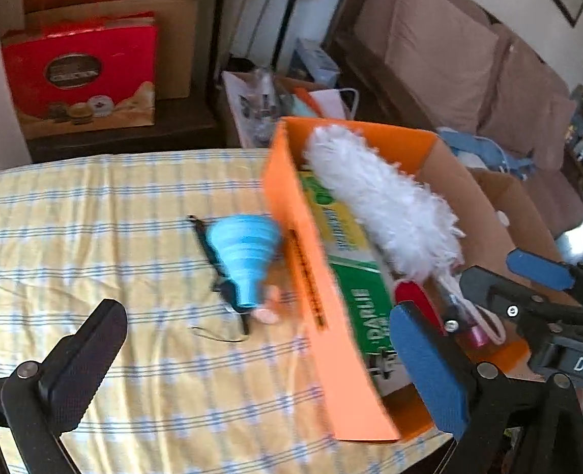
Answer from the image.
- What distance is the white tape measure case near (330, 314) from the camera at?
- No white tape measure case in view
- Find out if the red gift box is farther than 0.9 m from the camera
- No
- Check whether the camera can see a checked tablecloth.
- Yes
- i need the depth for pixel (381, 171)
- Around 0.303 m
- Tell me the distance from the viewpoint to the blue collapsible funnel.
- Around 0.259 m
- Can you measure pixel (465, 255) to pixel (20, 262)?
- Around 0.511 m
